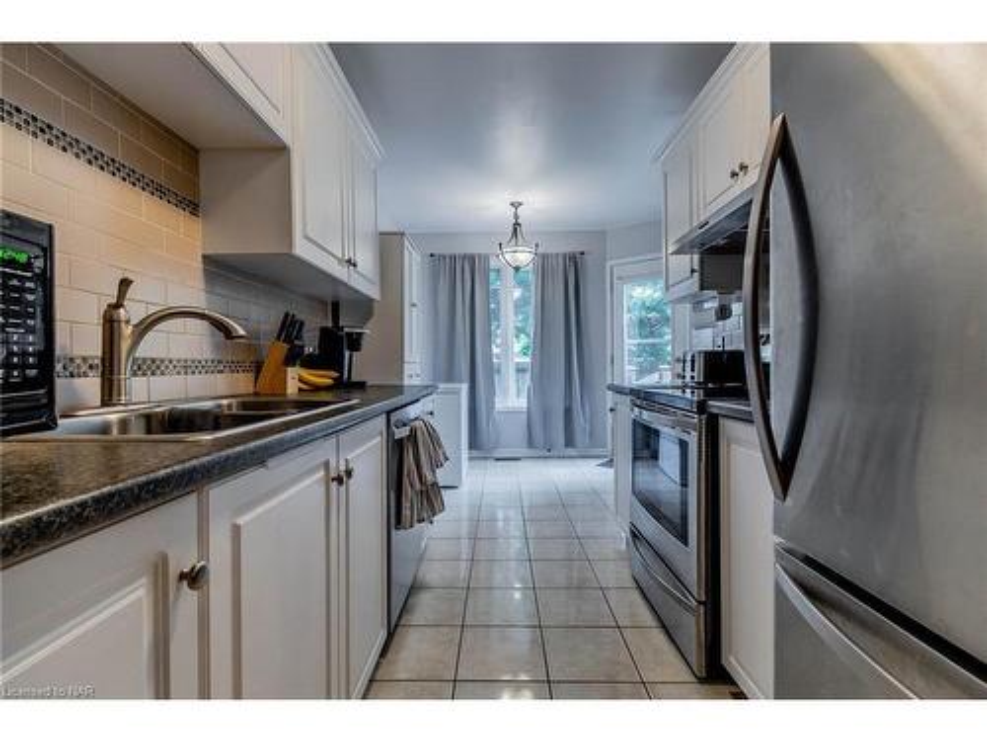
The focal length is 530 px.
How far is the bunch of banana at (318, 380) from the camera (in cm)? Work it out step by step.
Opposite edges: (297, 378), (336, 382)
Physical size ≈ 19.2 cm
Size in the image = √((336 - 297)² + (382 - 378)²) = 39 px
Distance = focal length × physical size / size in the image = 530 × 19.2 / 39 = 260.9 cm
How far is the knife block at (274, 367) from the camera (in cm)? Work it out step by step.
Opposite edges: (276, 340), (276, 395)
Physical size ≈ 22.5 cm
Size in the image = 395 - 340 = 55 px
Distance = focal length × physical size / size in the image = 530 × 22.5 / 55 = 216.8 cm
